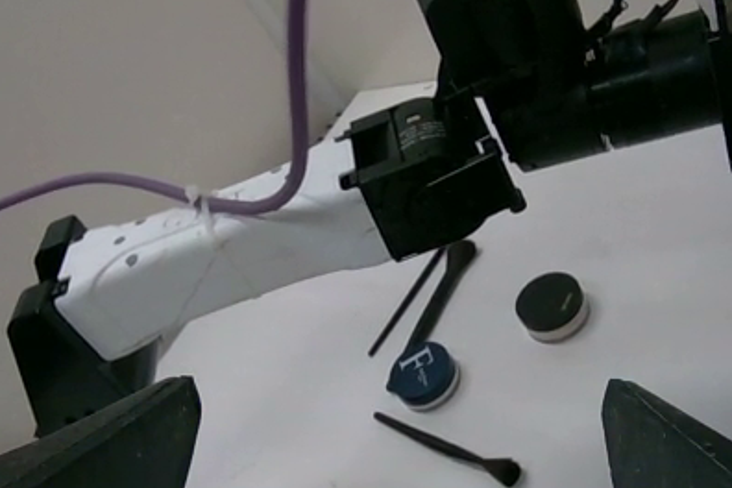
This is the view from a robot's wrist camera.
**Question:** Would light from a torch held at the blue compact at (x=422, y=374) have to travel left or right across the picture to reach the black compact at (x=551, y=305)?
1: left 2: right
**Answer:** 2

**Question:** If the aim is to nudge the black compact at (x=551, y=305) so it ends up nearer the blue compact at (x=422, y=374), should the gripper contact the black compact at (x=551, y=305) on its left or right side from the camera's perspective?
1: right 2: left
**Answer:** 1

